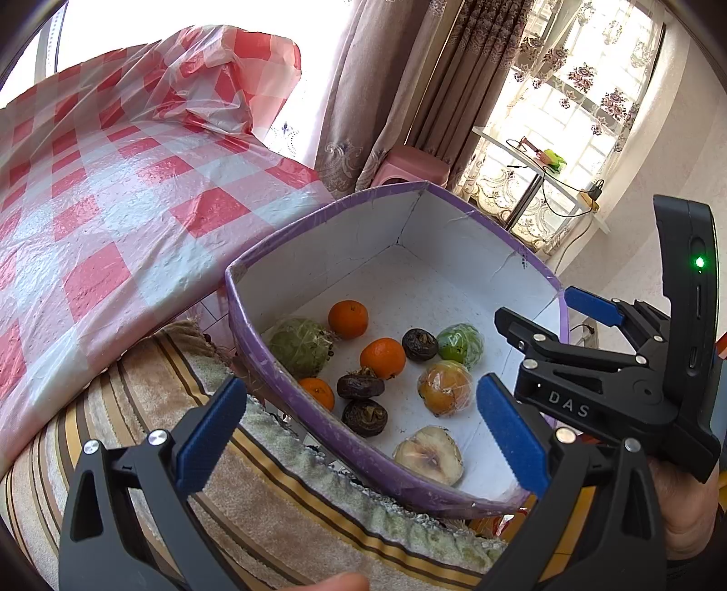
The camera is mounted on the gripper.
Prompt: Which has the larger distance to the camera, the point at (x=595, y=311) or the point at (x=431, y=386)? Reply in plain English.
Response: Checking the point at (x=595, y=311) against the point at (x=431, y=386), the farther from the camera turns out to be the point at (x=431, y=386).

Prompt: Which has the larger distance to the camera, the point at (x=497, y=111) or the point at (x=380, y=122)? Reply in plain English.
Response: Checking the point at (x=497, y=111) against the point at (x=380, y=122), the farther from the camera turns out to be the point at (x=497, y=111).

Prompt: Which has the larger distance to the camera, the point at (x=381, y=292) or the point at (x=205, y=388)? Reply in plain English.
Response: Checking the point at (x=381, y=292) against the point at (x=205, y=388), the farther from the camera turns out to be the point at (x=381, y=292).

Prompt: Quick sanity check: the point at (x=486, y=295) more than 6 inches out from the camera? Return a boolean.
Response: true

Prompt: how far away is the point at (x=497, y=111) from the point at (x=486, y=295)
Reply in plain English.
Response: The straight-line distance between the point at (x=486, y=295) and the point at (x=497, y=111) is 53.8 inches.

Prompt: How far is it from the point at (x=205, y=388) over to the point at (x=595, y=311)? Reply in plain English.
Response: Straight-line distance, the point at (x=205, y=388) to the point at (x=595, y=311): 10.9 inches.

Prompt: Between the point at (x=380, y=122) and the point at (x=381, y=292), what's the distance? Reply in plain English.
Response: The direct distance between the point at (x=380, y=122) and the point at (x=381, y=292) works out to 35.3 inches.

